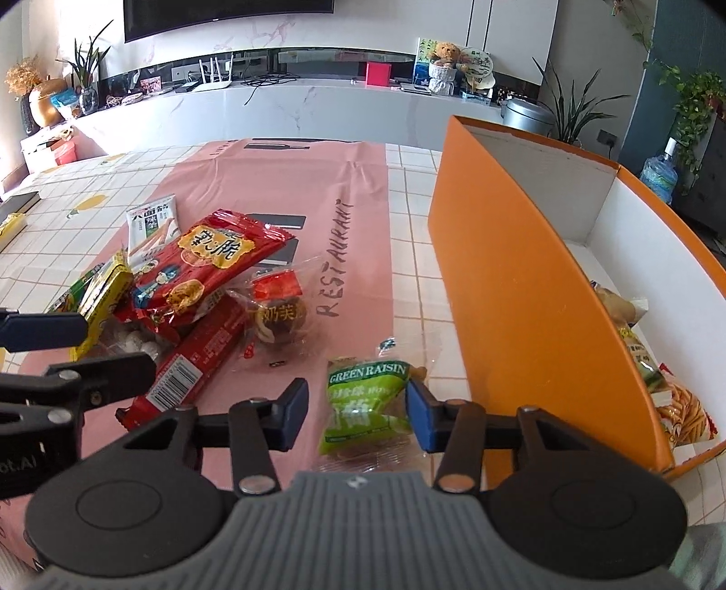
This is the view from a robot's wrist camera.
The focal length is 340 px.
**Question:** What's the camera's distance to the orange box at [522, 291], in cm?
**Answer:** 14.7 cm

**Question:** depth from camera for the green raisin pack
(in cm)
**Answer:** 13.1 cm

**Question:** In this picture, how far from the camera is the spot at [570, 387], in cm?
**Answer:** 10.6 cm

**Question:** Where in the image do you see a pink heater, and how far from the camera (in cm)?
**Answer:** Not in this picture

